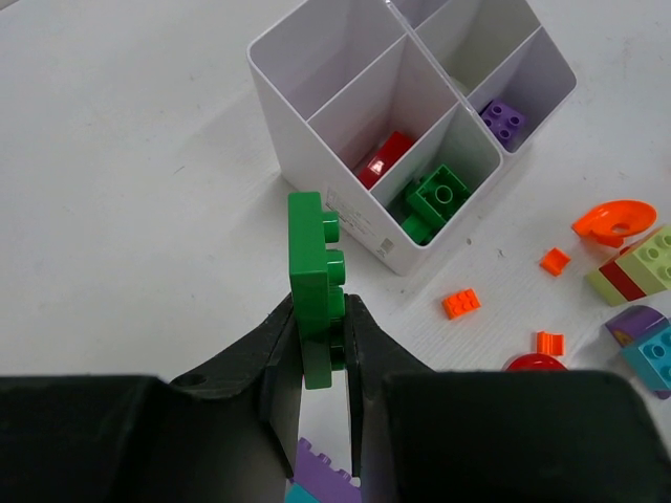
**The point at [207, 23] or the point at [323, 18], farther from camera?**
The point at [207, 23].

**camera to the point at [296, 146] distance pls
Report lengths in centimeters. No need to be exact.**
27 centimeters.

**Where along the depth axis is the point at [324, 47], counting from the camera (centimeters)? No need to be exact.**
28 centimeters.

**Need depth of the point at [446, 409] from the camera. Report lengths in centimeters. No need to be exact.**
3 centimeters.

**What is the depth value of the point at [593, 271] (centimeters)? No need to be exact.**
32 centimeters.

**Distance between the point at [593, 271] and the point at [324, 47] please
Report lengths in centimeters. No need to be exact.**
26 centimeters.

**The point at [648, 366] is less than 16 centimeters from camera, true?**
No.

